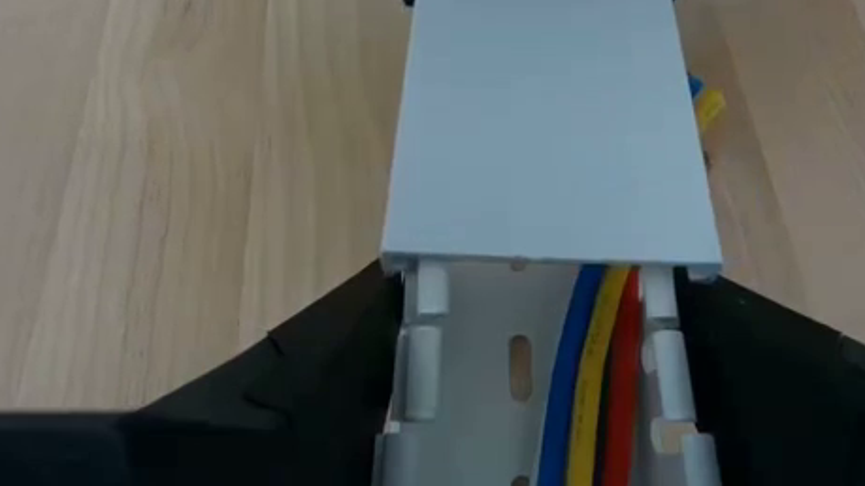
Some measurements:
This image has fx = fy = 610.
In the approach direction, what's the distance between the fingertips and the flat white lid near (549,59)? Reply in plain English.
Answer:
Measured along the approach axis, the fingertips are short of the flat white lid near (549,59) by 0.005 m.
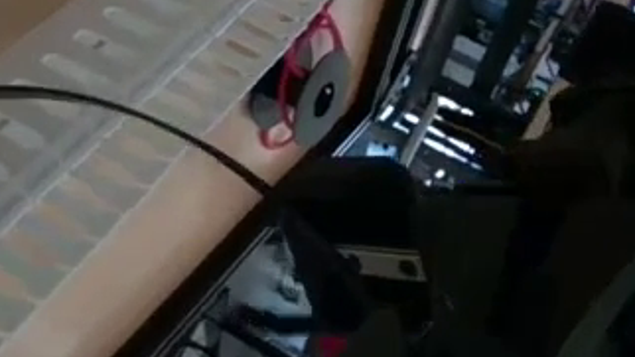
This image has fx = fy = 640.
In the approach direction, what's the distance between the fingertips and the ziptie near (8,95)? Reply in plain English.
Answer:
Measured along the approach axis, the fingertips are short of the ziptie near (8,95) by 0.103 m.
